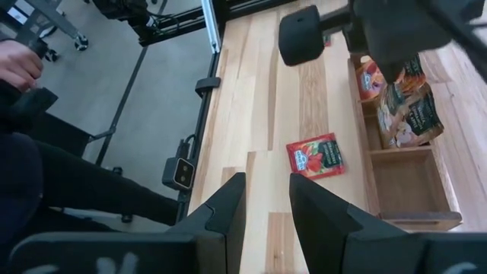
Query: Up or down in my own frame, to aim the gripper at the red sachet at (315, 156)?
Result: down
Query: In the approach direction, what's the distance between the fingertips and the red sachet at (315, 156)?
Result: 24.0 centimeters
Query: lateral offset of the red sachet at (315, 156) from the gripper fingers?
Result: right 9.5 centimeters
